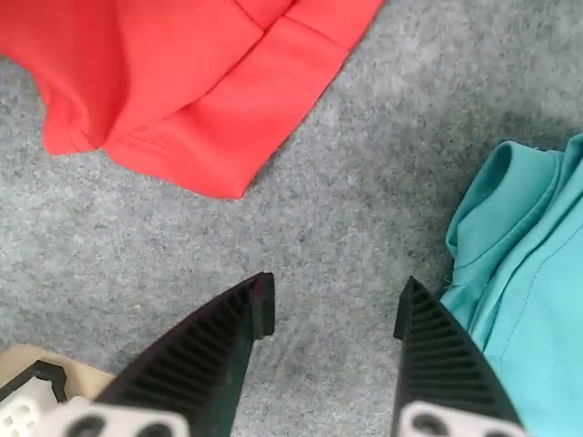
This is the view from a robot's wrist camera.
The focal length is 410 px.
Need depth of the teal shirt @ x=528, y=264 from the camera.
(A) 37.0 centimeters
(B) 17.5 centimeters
(B)

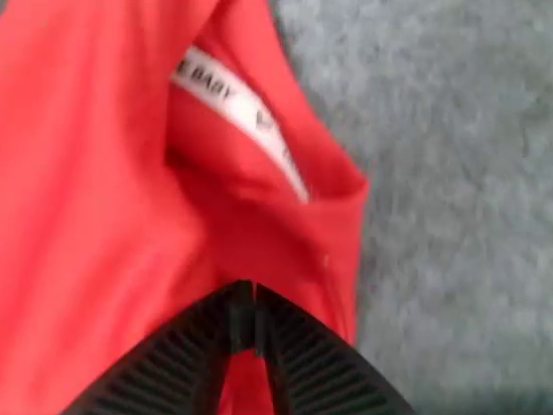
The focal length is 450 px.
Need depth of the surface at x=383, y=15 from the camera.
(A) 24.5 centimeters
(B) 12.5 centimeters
(B)

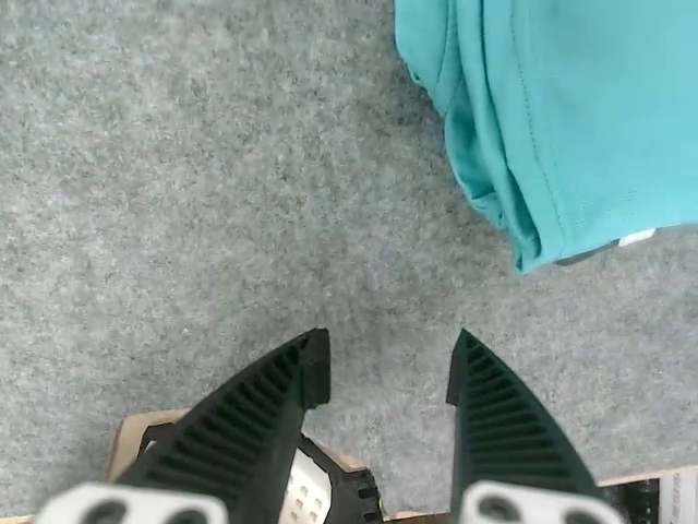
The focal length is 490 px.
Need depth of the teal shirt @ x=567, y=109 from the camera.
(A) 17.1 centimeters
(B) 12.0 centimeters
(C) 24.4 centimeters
(A)

